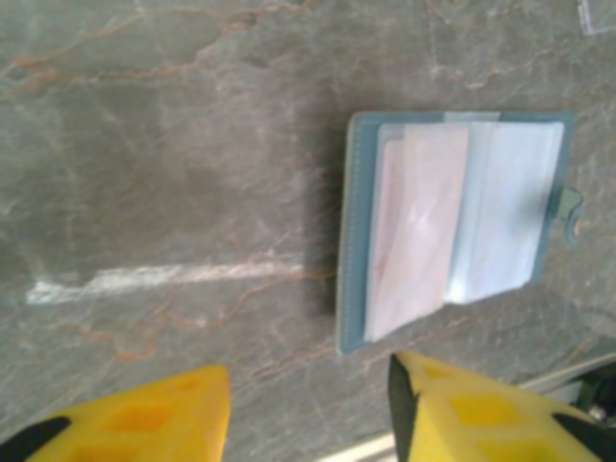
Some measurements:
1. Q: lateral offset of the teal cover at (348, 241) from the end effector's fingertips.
1.6 cm to the right
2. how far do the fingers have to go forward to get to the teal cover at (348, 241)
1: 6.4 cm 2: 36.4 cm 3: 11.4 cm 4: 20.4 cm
1: 6.4 cm
